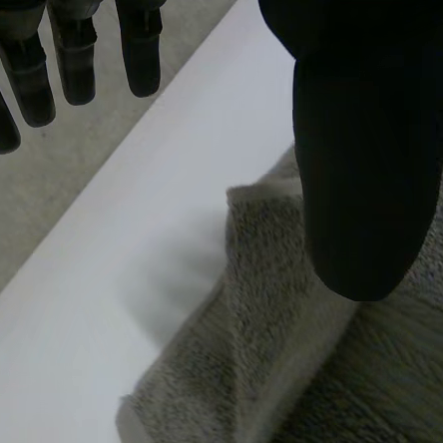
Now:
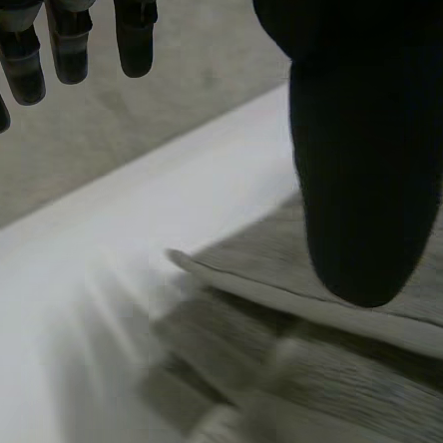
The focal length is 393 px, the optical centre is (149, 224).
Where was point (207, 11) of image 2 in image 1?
out of view
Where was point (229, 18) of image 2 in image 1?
out of view
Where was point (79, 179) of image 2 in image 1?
[139, 106]
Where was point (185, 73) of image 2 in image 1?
out of view
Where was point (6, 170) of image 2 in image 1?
[67, 124]
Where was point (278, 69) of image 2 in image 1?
out of view
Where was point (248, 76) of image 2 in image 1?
out of view
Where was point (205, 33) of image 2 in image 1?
out of view
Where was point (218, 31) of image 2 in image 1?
out of view
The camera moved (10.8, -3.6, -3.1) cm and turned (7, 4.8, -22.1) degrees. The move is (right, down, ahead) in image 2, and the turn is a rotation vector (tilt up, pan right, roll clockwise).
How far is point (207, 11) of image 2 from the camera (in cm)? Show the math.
Same point in image 1: out of view, so can't triangulate
Depth ≈ 67.6 cm
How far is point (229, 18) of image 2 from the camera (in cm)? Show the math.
Same point in image 1: out of view, so can't triangulate
Depth ≈ 69.3 cm
